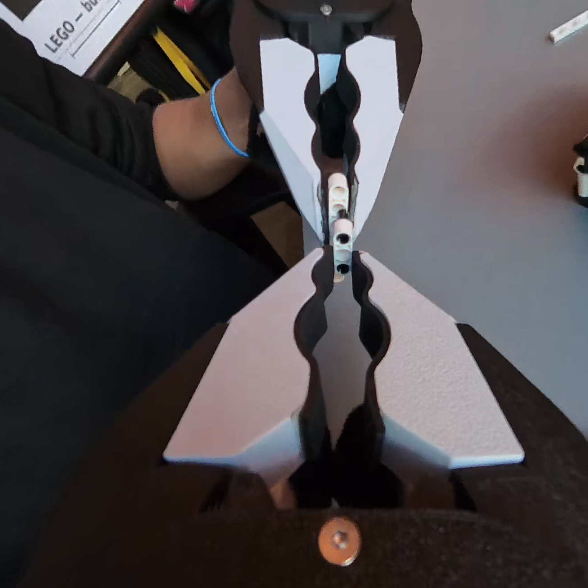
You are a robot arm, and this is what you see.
Pixel 54,302 or the beam at pixel 341,238, farther from camera? Reply in plain English.
Answer:
Pixel 54,302 lies farther out.
Which has the lower depth value, pixel 169,267 or pixel 196,105? Reply in plain English.
Answer:
It's pixel 169,267.
Who's farther from the camera here, pixel 265,63 or pixel 35,300? Reply in plain English.
Answer:
Pixel 35,300 is further.
Check whether the distance from the camera to pixel 111,287 exceeds 0.51 meters. Return a boolean.
Answer:
False
Could you work out the distance between the beam at pixel 341,238 and pixel 265,63? Reply in plain English.
Answer:
Best guess: 0.09 meters.
